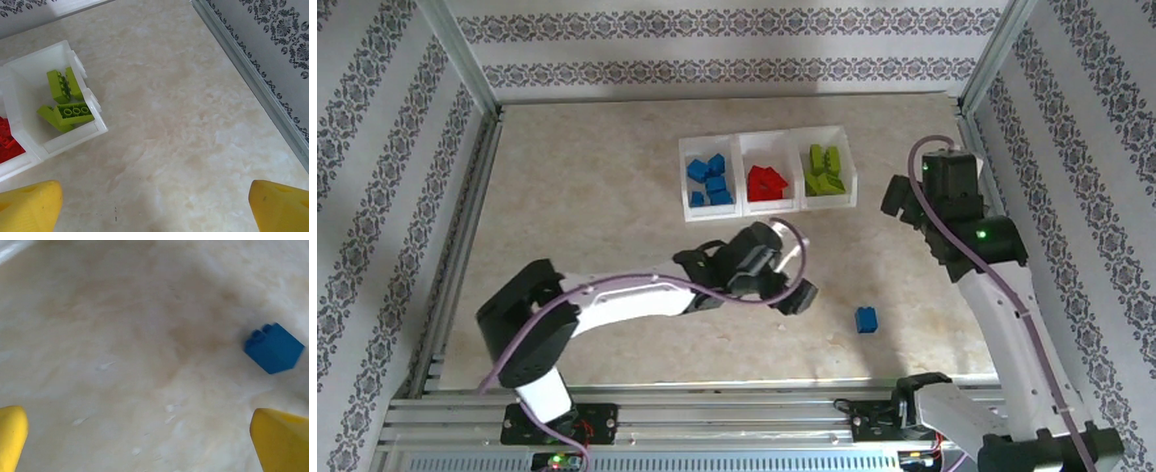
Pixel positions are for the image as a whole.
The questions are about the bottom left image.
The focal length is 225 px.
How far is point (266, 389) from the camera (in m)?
0.235
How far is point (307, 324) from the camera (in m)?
0.279
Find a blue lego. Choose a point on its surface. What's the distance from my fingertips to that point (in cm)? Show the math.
Where the fingertips would meet: at (139, 419), depth ≈ 9.4 cm
Blue lego: at (274, 347), depth ≈ 22.4 cm
Ahead = object depth - fingertip depth = 22.4 - 9.4 = 13.0 cm
Right of the fingertips ≈ 13.7 cm
Down from the fingertips ≈ -2.3 cm
Straight-line distance = sqrt(ahead^2 + right^2 + down^2) = sqrt(13.0^2 + 13.7^2 + (-2.3)^2) = 19.0 cm
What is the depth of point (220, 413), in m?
0.216
